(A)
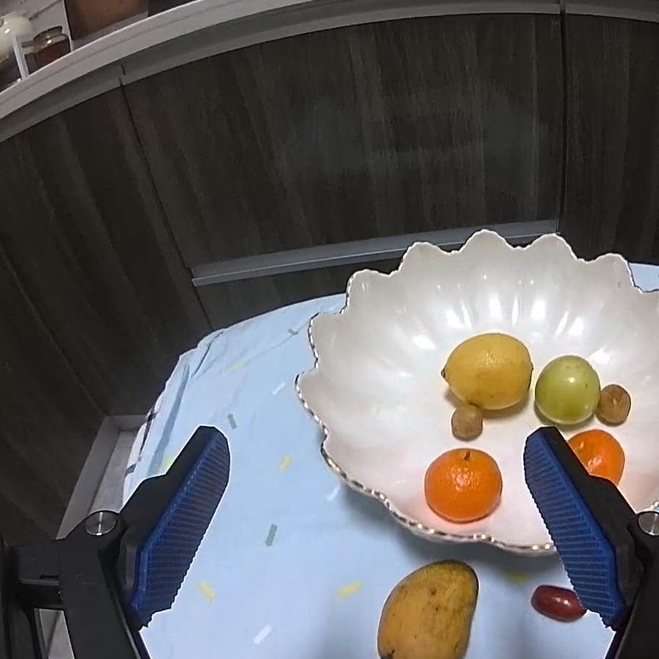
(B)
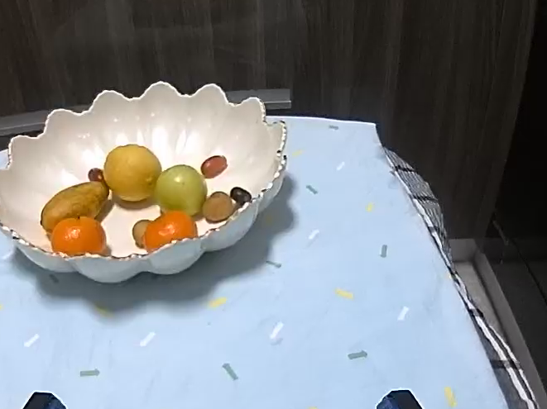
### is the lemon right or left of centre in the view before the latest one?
Right.

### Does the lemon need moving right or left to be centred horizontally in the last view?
Right.

